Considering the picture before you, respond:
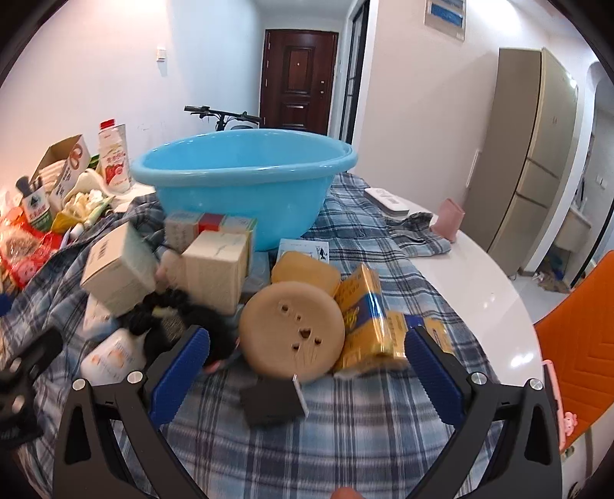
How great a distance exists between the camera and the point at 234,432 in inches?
5.17

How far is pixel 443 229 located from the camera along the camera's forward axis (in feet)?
1.186

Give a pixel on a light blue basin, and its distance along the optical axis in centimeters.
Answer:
(246, 180), 17.3 centimeters

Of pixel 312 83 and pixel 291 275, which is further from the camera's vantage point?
pixel 312 83

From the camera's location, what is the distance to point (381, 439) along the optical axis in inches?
5.20

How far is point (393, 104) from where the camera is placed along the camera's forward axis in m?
1.188

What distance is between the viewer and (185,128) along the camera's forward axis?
4.497ft

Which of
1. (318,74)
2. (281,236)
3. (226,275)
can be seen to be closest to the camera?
(226,275)

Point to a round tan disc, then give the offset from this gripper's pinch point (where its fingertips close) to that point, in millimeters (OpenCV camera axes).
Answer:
(294, 330), offset (-11, 17, 40)

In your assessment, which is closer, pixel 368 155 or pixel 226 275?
pixel 226 275

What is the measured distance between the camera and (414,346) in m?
0.093

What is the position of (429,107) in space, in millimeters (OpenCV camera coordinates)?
(805, -993, 1160)

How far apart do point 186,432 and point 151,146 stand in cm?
145.1

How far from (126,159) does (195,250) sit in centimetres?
51.6

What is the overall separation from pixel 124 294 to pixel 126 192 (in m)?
0.424

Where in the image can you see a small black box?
(273, 399)

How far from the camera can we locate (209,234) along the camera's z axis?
188 mm

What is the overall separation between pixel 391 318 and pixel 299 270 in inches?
3.63

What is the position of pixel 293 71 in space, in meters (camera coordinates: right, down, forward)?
(-0.222, -2.989, 2.887)

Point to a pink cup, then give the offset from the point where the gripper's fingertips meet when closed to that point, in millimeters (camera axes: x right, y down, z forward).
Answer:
[447, 220], offset (243, -103, 225)

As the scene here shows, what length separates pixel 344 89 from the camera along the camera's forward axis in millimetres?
2486

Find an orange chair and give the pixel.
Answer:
[580,346]
